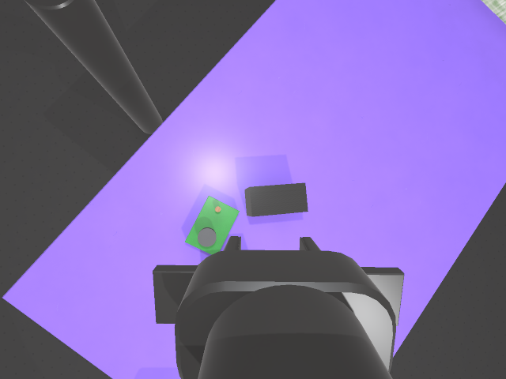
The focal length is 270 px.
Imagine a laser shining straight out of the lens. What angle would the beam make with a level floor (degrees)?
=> Roughly 81 deg
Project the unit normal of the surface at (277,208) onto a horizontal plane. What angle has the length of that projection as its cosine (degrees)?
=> Roughly 90 deg
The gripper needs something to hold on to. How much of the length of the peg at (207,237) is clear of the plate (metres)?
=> Roughly 0.02m
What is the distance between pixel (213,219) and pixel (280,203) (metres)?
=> Roughly 0.10m
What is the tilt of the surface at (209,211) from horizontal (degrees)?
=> Roughly 0 deg
